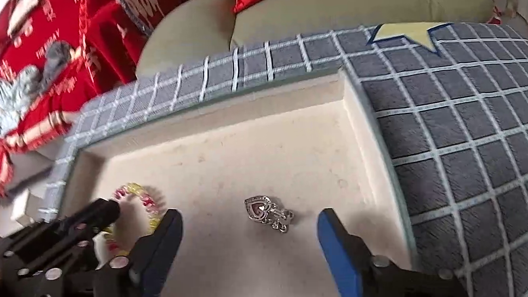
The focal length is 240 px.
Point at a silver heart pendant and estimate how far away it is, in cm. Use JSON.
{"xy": [267, 216], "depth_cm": 15.2}
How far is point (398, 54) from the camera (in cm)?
19.7
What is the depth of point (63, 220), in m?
0.15
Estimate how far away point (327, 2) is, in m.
0.45
